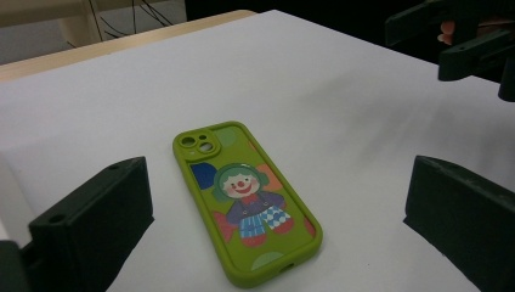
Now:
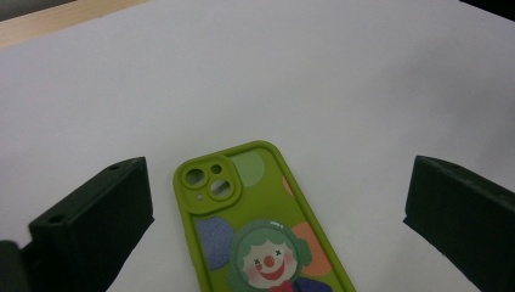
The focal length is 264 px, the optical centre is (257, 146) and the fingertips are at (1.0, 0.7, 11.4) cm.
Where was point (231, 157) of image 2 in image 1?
[213, 131]
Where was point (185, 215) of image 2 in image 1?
[182, 163]
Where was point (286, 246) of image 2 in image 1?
[252, 176]
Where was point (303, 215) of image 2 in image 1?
[263, 160]
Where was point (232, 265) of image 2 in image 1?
[216, 186]
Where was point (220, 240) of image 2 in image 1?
[207, 174]
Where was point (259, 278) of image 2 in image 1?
[234, 192]
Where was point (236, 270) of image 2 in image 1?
[218, 189]
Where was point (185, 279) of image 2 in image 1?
[184, 204]
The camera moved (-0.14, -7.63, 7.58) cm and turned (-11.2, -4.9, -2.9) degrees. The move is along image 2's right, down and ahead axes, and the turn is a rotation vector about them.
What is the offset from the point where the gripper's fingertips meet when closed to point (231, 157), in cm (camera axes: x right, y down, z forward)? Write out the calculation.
Same point in image 1: (213, 131)
Lens distortion: small
With the camera's turn undone = (213, 131) rotated by (11.2, 4.9, 2.9) degrees = (237, 77)
Shift in y = 77 - 157 = -80 px
Pixels from centre = 77 - 146 = -69 px
Depth = (focal length × move down - pixels from centre × move ahead) / shift = (264 × (-7.63) - (-69) × 7.58) / (-80) = (-2014.32 - (-523.02)) / (-80) = -1491.3 / (-80) = 18.6 cm
Right of the camera = (x - centre x) × depth / focal length = (231 - 257) × 18.6 / 264 = -1.8 cm
Down from the camera = (y - centre y) × depth / focal length = (157 - 146) × 18.6 / 264 = 0.8 cm
From the fingertips = (right, down, depth) - fingertips = (-1.8, 0.8, 18.6) - (1.0, 0.7, 11.4) = (-2.8, 0.1, 7.2) cm
Is that point where the fingertips would close? no
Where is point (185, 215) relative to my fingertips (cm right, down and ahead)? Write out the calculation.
Same point in image 1: (182, 163)
Lens distortion: small
With the camera's turn undone = (182, 163) rotated by (11.2, 4.9, 2.9) degrees = (206, 108)
Shift in y = 108 - 215 = -107 px
Pixels from centre = 108 - 146 = -38 px
Depth = (focal length × move down - pixels from centre × move ahead) / shift = (264 × (-7.63) - (-38) × 7.58) / (-107) = (-2014.32 - (-288.04)) / (-107) = -1726.28 / (-107) = 16.1 cm
Right of the camera = (x - centre x) × depth / focal length = (185 - 257) × 16.1 / 264 = -4.4 cm
Down from the camera = (y - centre y) × depth / focal length = (215 - 146) × 16.1 / 264 = 4.2 cm
From the fingertips = (right, down, depth) - fingertips = (-4.4, 4.2, 16.1) - (1.0, 0.7, 11.4) = (-5.4, 3.5, 4.7) cm
Is that point where the fingertips would close? no
